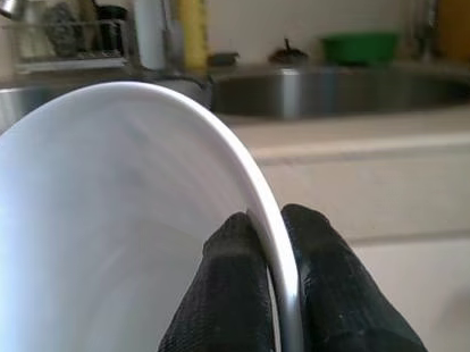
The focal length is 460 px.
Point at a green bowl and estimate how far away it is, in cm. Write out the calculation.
Location: (361, 48)
Edges: (324, 49), (395, 47)
Size in the image = sqrt((395 - 324)**2 + (49 - 47)**2) = 71 px
Physical size ~ 12.3 cm
Distance = focal length * physical size / size in the image = 460 * 12.3 / 71 = 79.7 cm
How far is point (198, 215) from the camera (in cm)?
12.7
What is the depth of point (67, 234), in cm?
15.2
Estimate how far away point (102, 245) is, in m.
0.153
